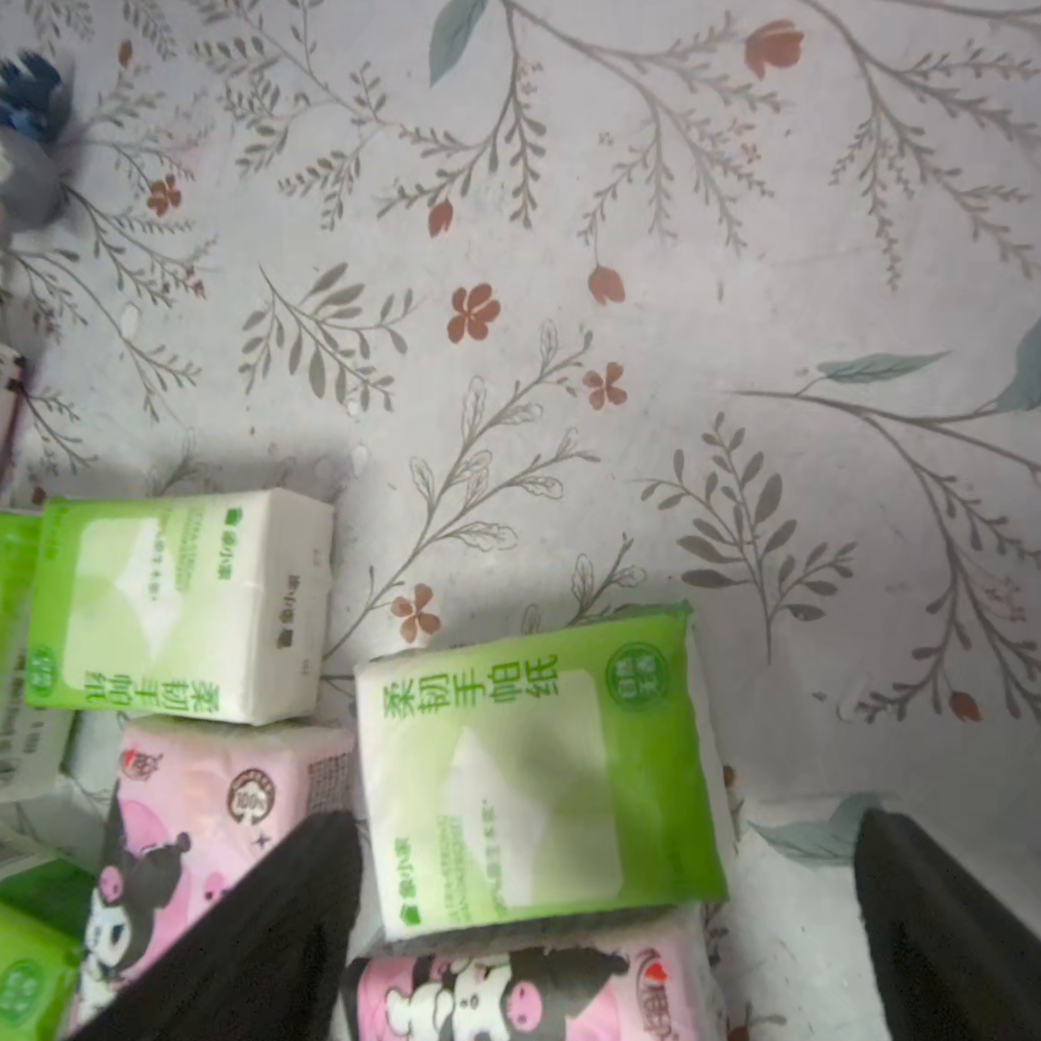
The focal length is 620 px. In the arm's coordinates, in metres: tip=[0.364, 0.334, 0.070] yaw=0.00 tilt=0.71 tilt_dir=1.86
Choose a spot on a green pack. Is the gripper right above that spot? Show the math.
Green pack: at (542, 767)
Where the gripper would land: (638, 811)
Offset right in the image ≈ -0.020 m
Offset up in the image ≈ 0.007 m
Image right, in the arm's axes = (cos(yaw), sin(yaw)) = (cos(0.00), sin(0.00)) = (1.000, 0.000)
Image up, in the arm's axes = (-sin(yaw), cos(yaw)) = (0.000, 1.000)
Move = offset right × image right + offset up × image up = -0.020 × (1.000, 0.000) + 0.007 × (0.000, 1.000) = (-0.020, 0.007) m
Goal = tip + move = (0.364, 0.334) + (-0.020, 0.007) = (0.344, 0.341) m
Length of the move = √((-0.020)² + 0.007²) = 0.021 m
Lined up (within 0.02 m)? 0.021 ≥ 0.02, so no
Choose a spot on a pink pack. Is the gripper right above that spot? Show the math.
Pink pack: at (215, 786)
Where the gripper would land: (638, 811)
Offset right in the image ≈ -0.097 m
Offset up in the image ≈ -0.001 m
Image right, in the arm's axes = (cos(yaw), sin(yaw)) = (cos(0.00), sin(0.00)) = (1.000, 0.000)
Image up, in the arm's axes = (-sin(yaw), cos(yaw)) = (0.000, 1.000)
Move = offset right × image right + offset up × image up = -0.097 × (1.000, 0.000) + (-0.001) × (0.000, 1.000) = (-0.097, -0.001) m
Goal = tip + move = (0.364, 0.334) + (-0.097, -0.001) = (0.267, 0.333) m
Length of the move = √((-0.097)² + (-0.001)²) = 0.097 m
Lined up (within 0.02 m)? 0.097 ≥ 0.02, so no
